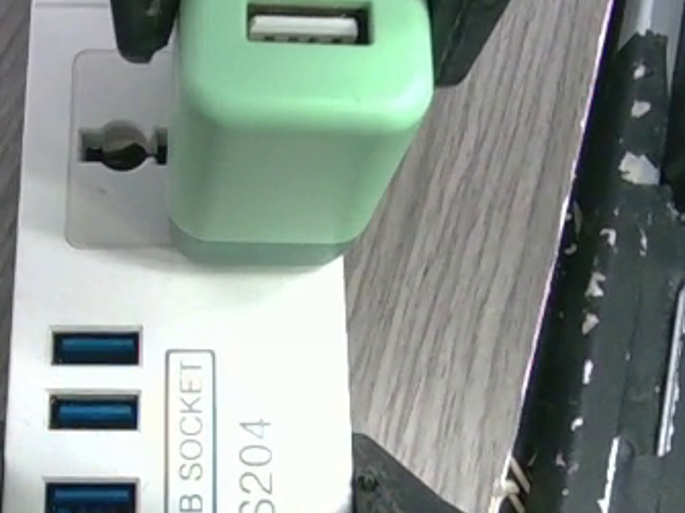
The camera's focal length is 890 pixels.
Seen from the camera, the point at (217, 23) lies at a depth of 91 mm.
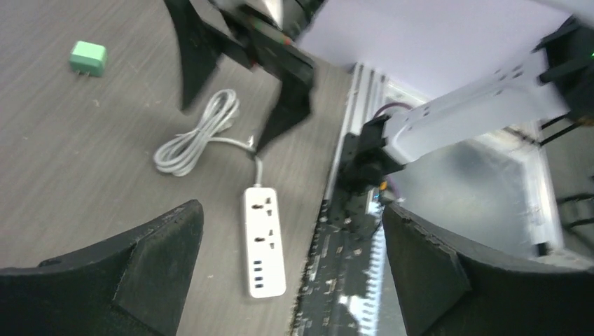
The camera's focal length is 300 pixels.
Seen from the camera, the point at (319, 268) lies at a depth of 480 mm.
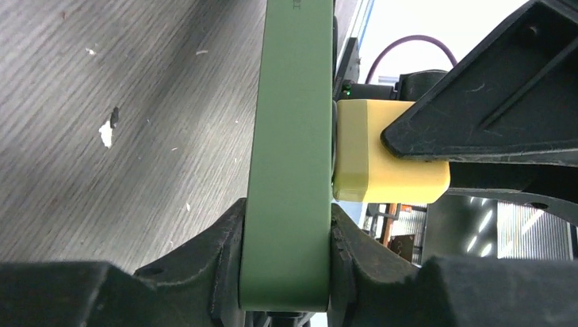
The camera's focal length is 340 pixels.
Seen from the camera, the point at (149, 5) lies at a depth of 130 mm.
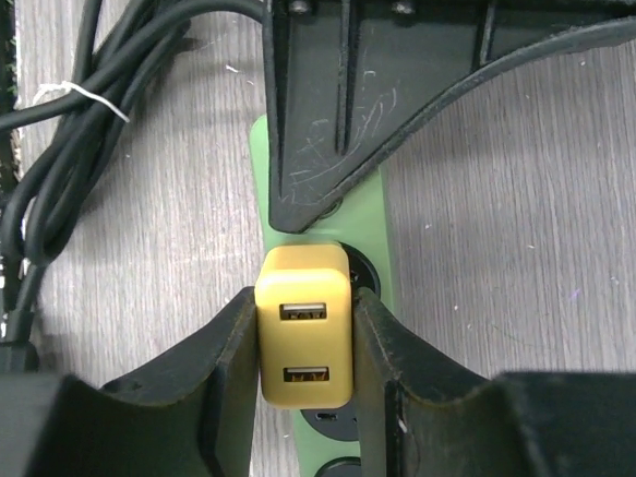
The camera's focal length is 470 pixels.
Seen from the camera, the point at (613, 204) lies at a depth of 250 mm.
